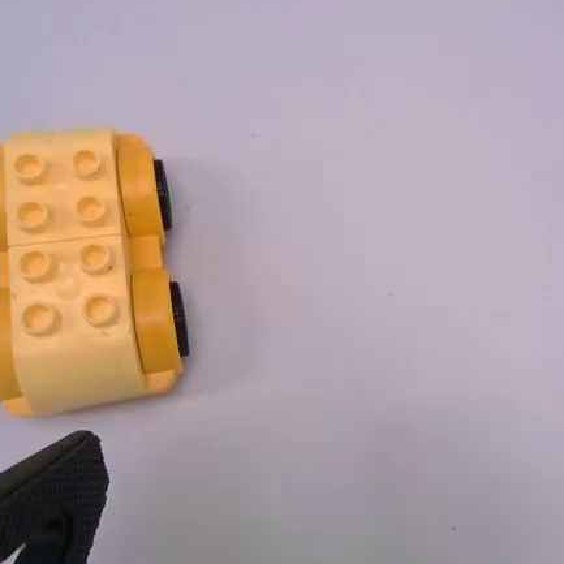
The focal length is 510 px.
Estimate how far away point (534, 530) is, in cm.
19.9
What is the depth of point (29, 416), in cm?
17.0
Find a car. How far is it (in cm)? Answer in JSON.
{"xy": [74, 279], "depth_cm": 15.0}
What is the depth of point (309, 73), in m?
0.240
